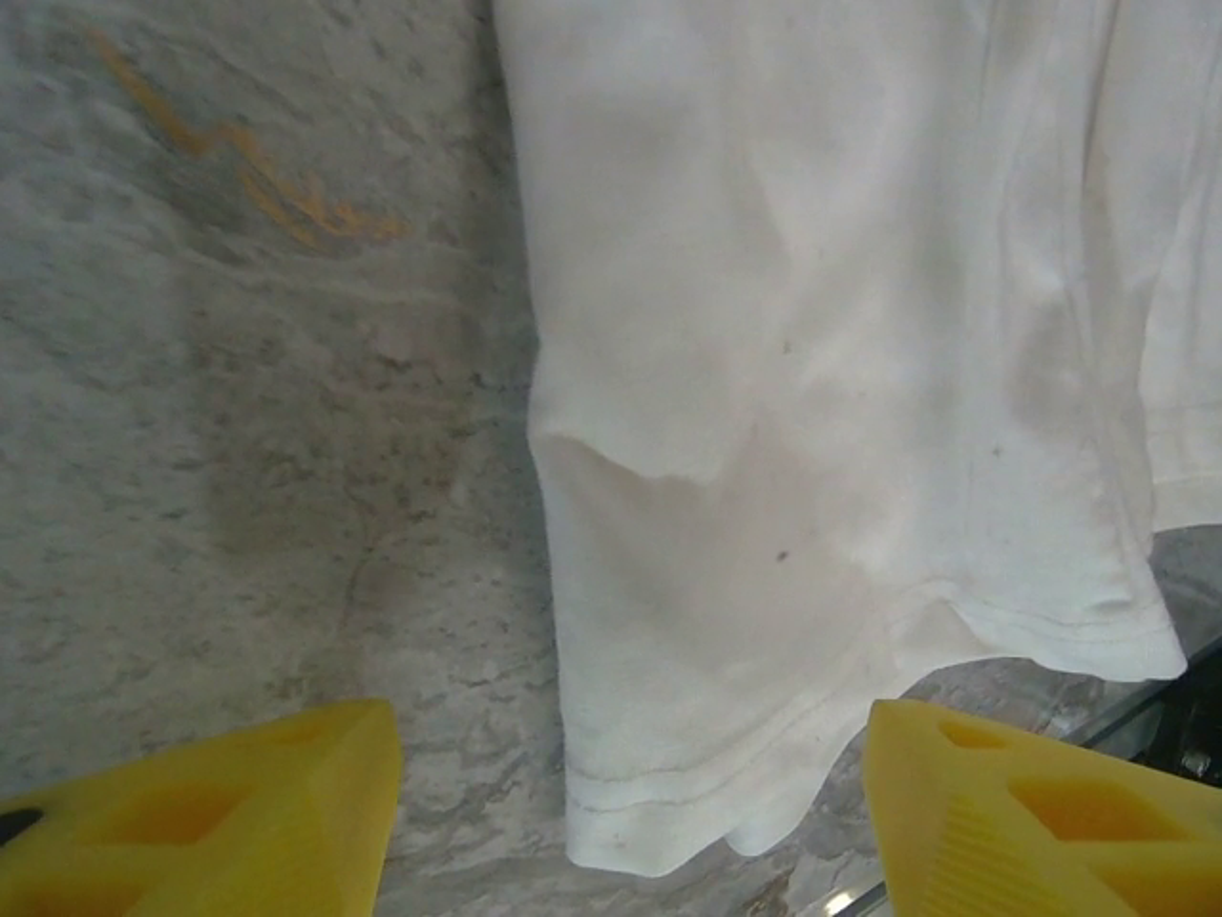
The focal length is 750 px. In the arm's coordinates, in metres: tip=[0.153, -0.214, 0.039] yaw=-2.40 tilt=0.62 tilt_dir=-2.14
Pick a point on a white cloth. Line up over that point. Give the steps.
White cloth: at (854, 247)
Where the gripper would land: (521, 639)
Gap right in the picture ≈ 0.066 m
Gap up in the picture ≈ 0.057 m
Picture right, in the arm's axes = (cos(yaw), sin(yaw)) = (cos(-2.40), sin(-2.40)) = (-0.737, -0.675)
Picture up, in the arm's axes = (-sin(yaw), cos(yaw)) = (0.675, -0.737)
Move = gap right * picture right + gap up * picture up = 0.066 * (-0.737, -0.675) + 0.057 * (0.675, -0.737) = (-0.010, -0.087) m
New position = tip + move = (0.153, -0.214) + (-0.010, -0.087) = (0.143, -0.301) m
Distance to move = sqrt((-0.010)^2 + (-0.087)^2) = 0.088 m
Lined up before moving (within 0.02 m)? 0.088 >= 0.02, so no
